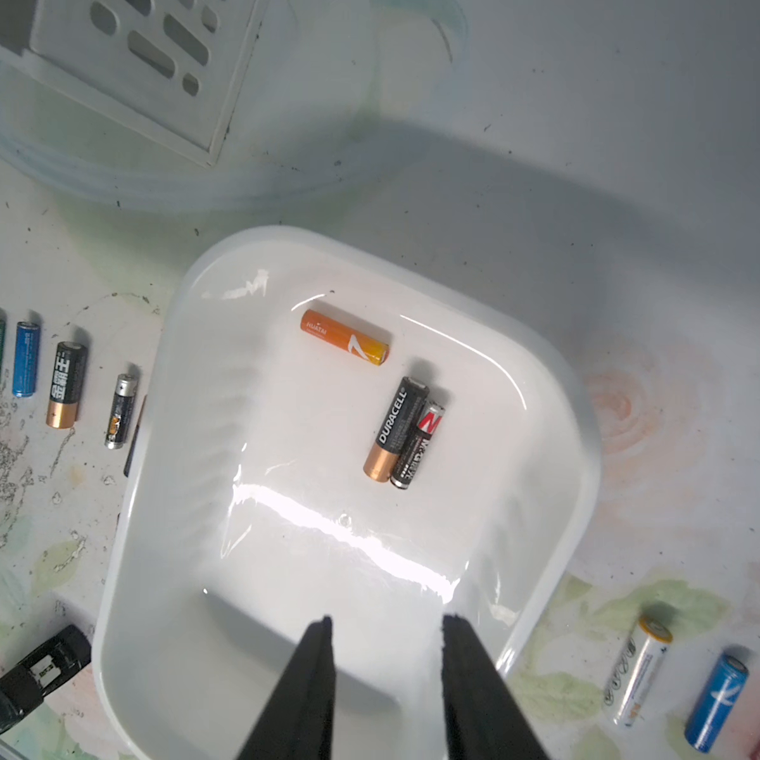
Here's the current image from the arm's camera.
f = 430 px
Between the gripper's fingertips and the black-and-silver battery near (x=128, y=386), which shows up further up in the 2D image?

The black-and-silver battery near (x=128, y=386)

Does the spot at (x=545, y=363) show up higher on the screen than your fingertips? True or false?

True

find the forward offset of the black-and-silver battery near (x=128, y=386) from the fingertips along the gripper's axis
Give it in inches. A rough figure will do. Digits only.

6

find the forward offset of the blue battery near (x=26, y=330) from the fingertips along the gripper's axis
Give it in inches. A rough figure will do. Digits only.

7

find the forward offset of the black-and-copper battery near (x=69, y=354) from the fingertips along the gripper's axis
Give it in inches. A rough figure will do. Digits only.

7

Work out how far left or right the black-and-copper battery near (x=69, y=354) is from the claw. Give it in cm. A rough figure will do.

left: 18

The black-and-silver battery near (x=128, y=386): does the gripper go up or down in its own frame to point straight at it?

down

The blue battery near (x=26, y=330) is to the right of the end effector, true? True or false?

False

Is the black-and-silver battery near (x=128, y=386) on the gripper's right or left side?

left

